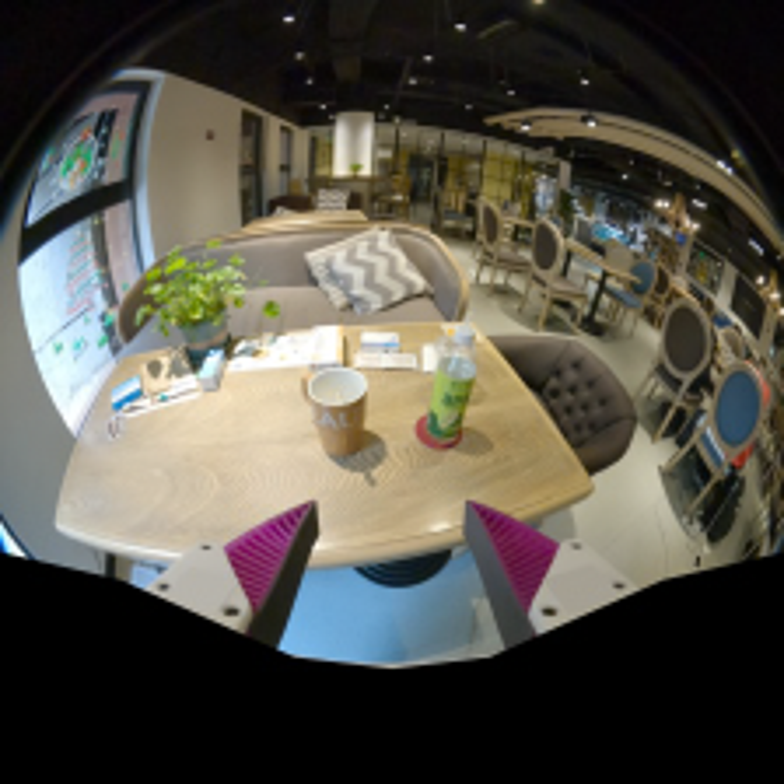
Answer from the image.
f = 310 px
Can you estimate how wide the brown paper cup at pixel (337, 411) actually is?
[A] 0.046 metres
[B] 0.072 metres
B
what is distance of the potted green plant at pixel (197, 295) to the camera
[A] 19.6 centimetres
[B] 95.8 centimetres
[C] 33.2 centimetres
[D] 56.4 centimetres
D
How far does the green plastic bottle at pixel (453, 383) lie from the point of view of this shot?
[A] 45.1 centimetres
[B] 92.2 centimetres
A
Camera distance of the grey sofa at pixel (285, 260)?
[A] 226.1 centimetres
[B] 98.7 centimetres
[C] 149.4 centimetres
C
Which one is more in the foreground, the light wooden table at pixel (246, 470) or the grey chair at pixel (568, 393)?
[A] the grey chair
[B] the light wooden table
B
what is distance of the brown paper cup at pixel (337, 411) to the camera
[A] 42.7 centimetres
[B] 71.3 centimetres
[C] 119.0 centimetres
A
